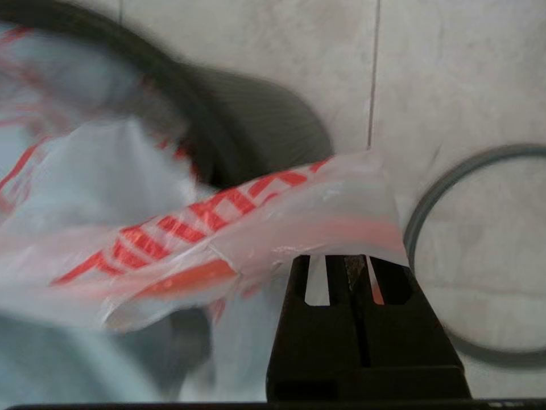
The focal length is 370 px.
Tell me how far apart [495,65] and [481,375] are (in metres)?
0.360

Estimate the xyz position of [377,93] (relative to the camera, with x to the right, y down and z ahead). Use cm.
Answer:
(11.6, -12.4, 39.6)

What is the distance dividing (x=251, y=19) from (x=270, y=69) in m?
0.057

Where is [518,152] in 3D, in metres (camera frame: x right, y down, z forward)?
(0.263, -0.057, 0.367)

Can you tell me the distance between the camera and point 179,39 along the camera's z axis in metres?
0.442

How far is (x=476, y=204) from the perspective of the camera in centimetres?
38.9

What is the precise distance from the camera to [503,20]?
347 millimetres

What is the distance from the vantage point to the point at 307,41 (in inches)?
15.94

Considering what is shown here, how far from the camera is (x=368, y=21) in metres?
0.382

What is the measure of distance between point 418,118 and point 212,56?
0.812 ft

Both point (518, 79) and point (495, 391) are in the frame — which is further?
point (495, 391)

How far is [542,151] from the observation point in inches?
14.21

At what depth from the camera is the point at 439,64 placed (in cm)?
37.2

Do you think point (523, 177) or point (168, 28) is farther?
point (168, 28)

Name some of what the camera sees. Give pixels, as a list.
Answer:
- grey ring (535,251)

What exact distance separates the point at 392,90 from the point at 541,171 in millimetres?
182

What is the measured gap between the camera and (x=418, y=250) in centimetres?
41.7
